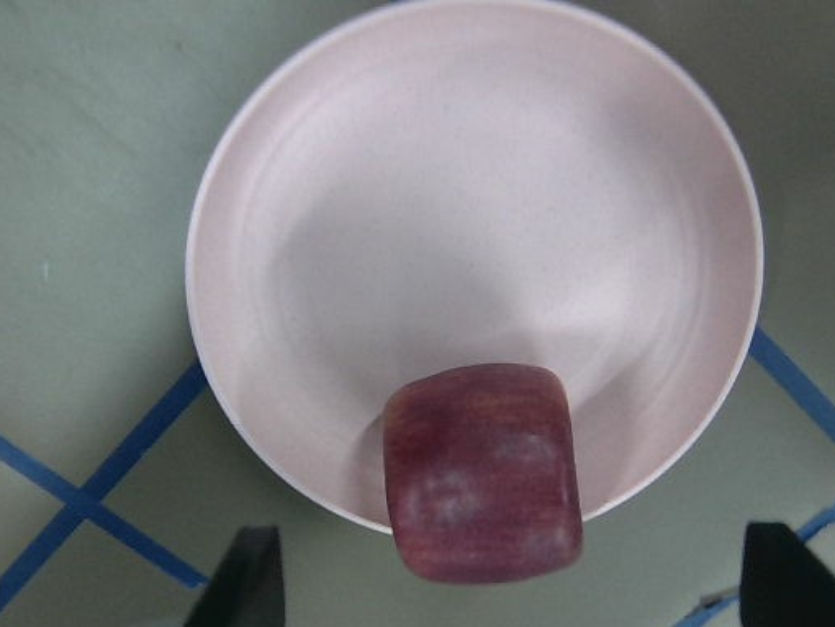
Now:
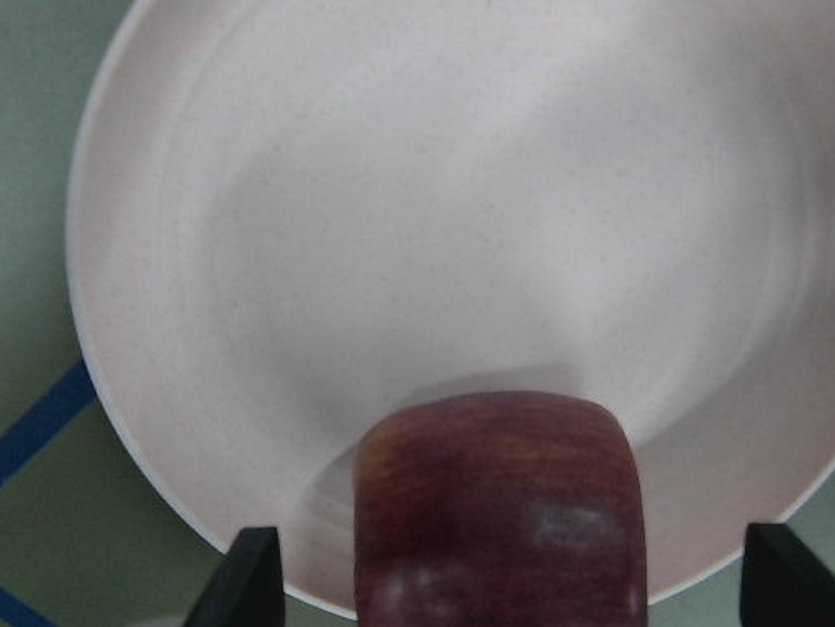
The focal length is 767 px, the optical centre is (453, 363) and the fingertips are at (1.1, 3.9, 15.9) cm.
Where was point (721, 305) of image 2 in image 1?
[634, 294]
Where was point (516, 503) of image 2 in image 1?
[483, 433]
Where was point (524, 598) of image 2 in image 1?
[493, 494]
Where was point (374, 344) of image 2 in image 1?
[391, 339]
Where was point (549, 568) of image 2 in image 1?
[506, 473]
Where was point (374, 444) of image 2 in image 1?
[393, 405]
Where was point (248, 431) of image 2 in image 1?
[309, 406]
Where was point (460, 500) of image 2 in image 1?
[449, 434]
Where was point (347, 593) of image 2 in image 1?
[387, 514]
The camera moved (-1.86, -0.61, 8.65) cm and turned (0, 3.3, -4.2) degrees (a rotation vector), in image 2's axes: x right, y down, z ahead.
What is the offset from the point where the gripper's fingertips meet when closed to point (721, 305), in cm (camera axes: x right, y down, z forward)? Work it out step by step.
In image 1: (634, 294)
Lens distortion: small
With the camera's turn undone = (634, 294) rotated by (0, -3.3, 4.2) degrees = (592, 306)
Disparity in x = 592 - 721 = -129 px
Pixels from centre = 592 - 453 = 139 px
Depth = (focal length * move right - pixels from centre * move ahead) / disparity = (767 * (-1.86) - 139 * 8.65) / (-129) = (-1426.62 - 1202.35) / (-129) = -2628.97 / (-129) = 20.4 cm
Right of the camera = (x - centre x) * depth / focal length = (721 - 453) * 20.4 / 767 = 7.1 cm
Down from the camera = (y - centre y) * depth / focal length = (305 - 363) * 20.4 / 767 = -1.5 cm
Offset = (right, down, depth) - fingertips = (7.1, -1.5, 20.4) - (1.1, 3.9, 15.9) = (6.0, -5.4, 4.5) cm
Between the fingers? no
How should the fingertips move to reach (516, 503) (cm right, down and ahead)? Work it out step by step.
In image 1: (483, 433)
Lens distortion: small
With the camera's turn undone = (483, 433) rotated by (0, -3.3, 4.2) degrees = (434, 433)
Disparity in x = 434 - 516 = -82 px
Pixels from centre = 434 - 453 = -19 px
Depth = (focal length * move right - pixels from centre * move ahead) / disparity = (767 * (-1.86) - (-19) * 8.65) / (-82) = (-1426.62 - (-164.35)) / (-82) = -1262.27 / (-82) = 15.4 cm
Right of the camera = (x - centre x) * depth / focal length = (516 - 453) * 15.4 / 767 = 1.3 cm
Down from the camera = (y - centre y) * depth / focal length = (503 - 363) * 15.4 / 767 = 2.8 cm
Offset = (right, down, depth) - fingertips = (1.3, 2.8, 15.4) - (1.1, 3.9, 15.9) = (0.2, -1.1, -0.5) cm
Between the fingers? maybe
